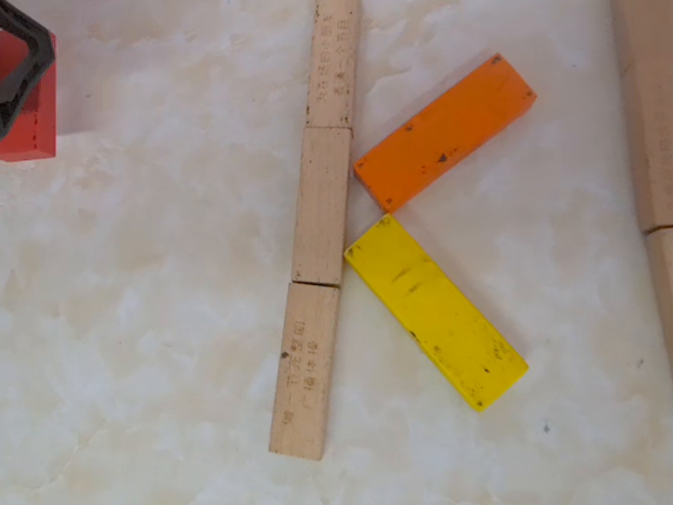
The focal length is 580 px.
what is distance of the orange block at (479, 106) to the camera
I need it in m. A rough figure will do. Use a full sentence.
The distance from the camera to the orange block at (479, 106) is 0.28 metres.
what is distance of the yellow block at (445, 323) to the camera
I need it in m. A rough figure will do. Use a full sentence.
The distance from the camera to the yellow block at (445, 323) is 0.26 metres.
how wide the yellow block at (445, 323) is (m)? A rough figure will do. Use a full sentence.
The yellow block at (445, 323) measures 0.03 metres across.
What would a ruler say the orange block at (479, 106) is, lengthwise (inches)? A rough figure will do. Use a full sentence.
The length of the orange block at (479, 106) is about 4 inches.
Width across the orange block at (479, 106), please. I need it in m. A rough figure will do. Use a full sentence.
The orange block at (479, 106) has a width of 0.03 metres.
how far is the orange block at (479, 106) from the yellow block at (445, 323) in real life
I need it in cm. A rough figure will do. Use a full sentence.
In the real scene, the yellow block at (445, 323) and the orange block at (479, 106) are separated by 10 centimetres, point to point.
